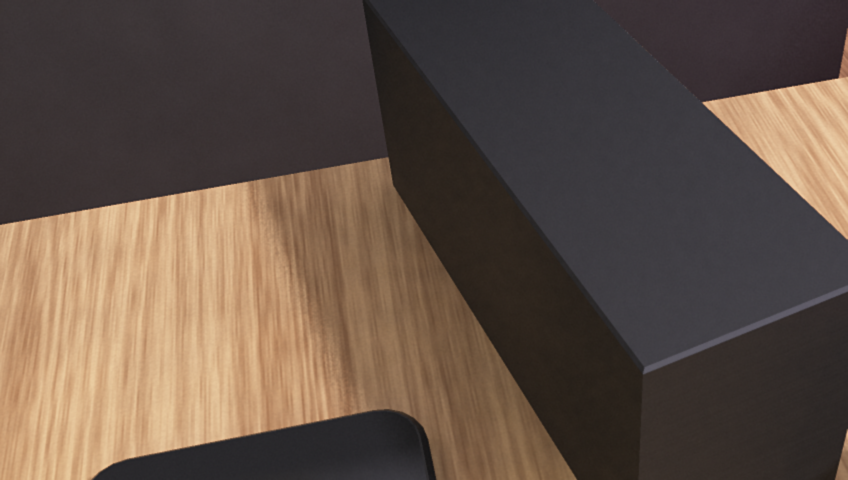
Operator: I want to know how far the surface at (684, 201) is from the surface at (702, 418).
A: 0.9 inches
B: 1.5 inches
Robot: B
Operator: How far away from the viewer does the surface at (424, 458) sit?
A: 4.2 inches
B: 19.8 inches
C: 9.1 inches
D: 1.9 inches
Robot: C
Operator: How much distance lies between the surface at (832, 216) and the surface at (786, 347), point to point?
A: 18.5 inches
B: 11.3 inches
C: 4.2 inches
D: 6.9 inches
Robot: C
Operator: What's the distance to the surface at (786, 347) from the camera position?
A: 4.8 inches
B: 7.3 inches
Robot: B
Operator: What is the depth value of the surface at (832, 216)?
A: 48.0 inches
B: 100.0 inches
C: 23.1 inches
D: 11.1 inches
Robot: D
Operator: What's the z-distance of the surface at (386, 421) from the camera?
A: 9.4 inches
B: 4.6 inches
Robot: A
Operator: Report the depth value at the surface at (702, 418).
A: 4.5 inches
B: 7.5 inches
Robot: B
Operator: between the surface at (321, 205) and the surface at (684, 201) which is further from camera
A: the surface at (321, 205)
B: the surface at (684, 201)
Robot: A
